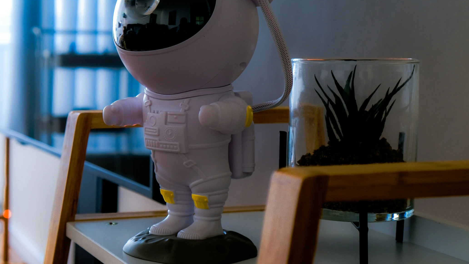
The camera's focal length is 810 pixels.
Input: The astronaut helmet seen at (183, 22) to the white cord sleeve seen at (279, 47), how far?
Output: roughly 7.3 cm
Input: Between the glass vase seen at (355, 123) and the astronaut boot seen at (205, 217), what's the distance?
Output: roughly 12.8 cm
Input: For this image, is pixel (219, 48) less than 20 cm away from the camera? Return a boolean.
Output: false
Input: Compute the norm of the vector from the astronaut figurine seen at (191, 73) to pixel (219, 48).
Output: roughly 2.6 cm
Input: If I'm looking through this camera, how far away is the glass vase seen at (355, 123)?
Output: roughly 57.4 cm
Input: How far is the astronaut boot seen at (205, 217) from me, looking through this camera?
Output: roughly 59.2 cm
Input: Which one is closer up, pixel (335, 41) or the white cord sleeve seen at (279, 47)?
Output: the white cord sleeve seen at (279, 47)
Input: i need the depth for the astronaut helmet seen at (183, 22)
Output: roughly 56.9 cm
